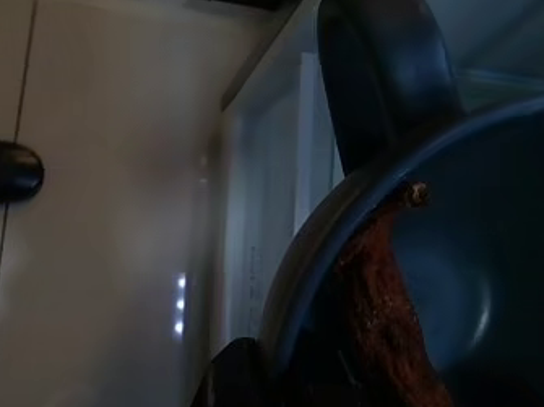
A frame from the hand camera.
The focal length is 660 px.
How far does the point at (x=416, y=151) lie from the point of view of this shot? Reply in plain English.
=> From the viewpoint of this photo, the point at (x=416, y=151) is 9.9 centimeters away.
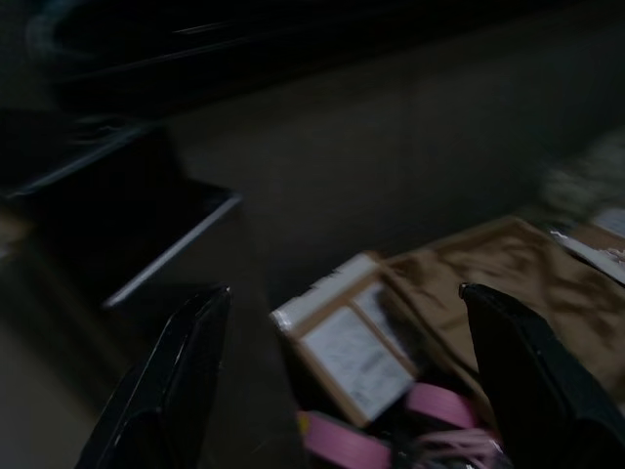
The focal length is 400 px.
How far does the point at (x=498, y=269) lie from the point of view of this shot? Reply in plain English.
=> From the viewpoint of this photo, the point at (x=498, y=269) is 44.2 centimeters away.
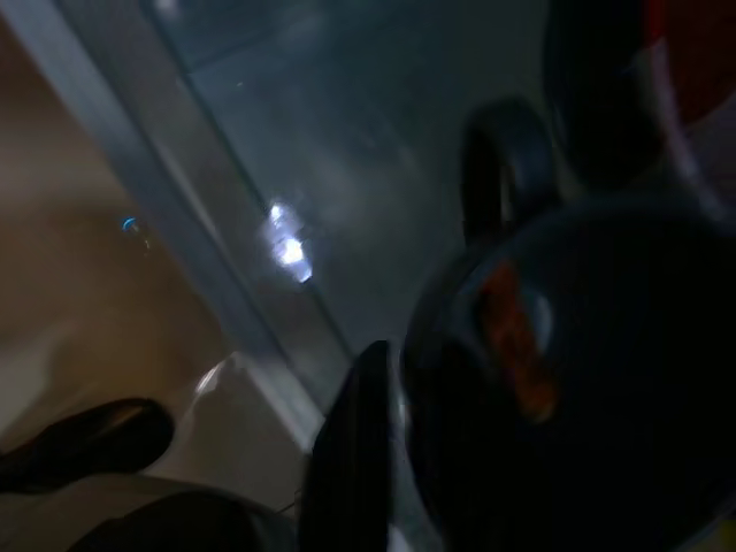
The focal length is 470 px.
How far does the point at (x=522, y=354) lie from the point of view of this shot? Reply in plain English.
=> From the viewpoint of this photo, the point at (x=522, y=354) is 13.7 centimeters away.
